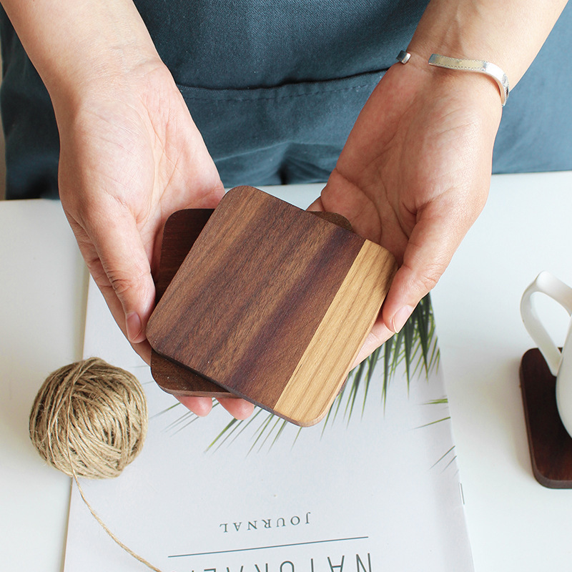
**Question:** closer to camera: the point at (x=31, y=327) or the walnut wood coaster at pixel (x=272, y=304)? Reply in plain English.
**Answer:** The walnut wood coaster at pixel (x=272, y=304) is the nearer one.

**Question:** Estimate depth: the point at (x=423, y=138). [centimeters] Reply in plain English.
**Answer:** Depth: 46.3 cm.

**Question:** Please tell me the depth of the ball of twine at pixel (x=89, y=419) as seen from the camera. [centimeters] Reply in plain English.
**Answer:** The ball of twine at pixel (x=89, y=419) sits about 45.5 cm away.

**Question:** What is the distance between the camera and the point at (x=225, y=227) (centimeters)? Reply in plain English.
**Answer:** About 45.5 cm.

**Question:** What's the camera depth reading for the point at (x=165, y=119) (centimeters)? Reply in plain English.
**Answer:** It's roughly 49.6 cm from the lens.

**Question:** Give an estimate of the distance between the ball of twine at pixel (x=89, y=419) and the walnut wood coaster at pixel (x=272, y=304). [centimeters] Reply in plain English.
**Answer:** About 11.1 cm, straight-line.

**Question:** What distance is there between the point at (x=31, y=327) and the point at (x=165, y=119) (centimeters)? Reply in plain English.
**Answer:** I get 14.7 cm.

